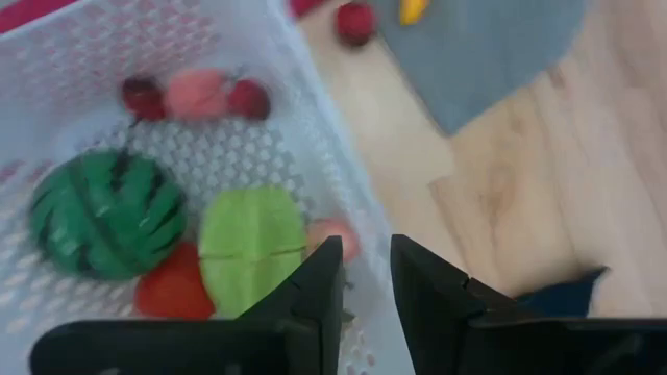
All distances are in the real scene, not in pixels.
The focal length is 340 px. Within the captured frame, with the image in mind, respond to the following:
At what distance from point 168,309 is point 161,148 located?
8.8cm

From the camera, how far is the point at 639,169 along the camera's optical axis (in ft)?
0.702

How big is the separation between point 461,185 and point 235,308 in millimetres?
145

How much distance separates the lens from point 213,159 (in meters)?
0.193

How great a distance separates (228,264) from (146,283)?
4.4cm

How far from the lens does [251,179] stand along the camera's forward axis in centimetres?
19.5

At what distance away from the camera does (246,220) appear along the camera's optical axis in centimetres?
15.5

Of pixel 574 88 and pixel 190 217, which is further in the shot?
pixel 574 88

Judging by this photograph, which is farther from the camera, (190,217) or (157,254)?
(190,217)

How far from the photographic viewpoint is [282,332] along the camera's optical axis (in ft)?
0.115

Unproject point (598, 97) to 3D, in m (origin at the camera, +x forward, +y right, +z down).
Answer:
(0.210, 0.165, -0.058)

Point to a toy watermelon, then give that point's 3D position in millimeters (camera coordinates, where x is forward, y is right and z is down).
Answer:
[104,213], at (143, -98, 10)

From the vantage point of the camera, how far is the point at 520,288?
0.213 m

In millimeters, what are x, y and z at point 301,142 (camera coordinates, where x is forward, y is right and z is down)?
(198, -19, -28)

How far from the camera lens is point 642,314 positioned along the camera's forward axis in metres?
0.219

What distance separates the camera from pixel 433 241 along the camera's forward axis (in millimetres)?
208

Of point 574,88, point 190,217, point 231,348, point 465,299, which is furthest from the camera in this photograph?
point 574,88

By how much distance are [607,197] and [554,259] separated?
0.052m
